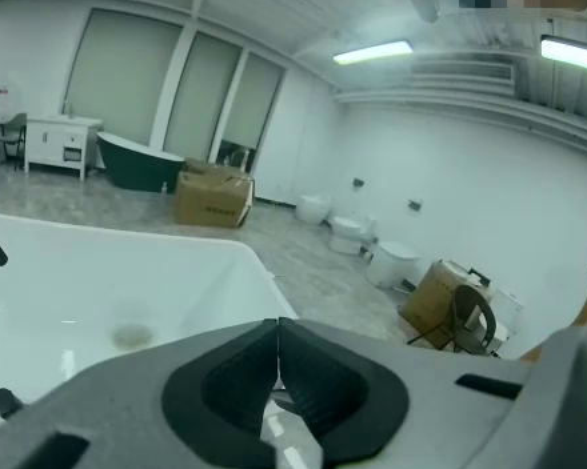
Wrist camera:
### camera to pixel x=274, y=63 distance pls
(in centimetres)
310.5 cm.

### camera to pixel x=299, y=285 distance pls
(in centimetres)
196.1 cm.

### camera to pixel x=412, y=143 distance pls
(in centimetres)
295.2 cm.

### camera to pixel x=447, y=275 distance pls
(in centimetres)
179.3 cm.

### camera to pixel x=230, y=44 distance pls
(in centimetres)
263.5 cm.

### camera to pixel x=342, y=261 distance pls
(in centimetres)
291.6 cm.

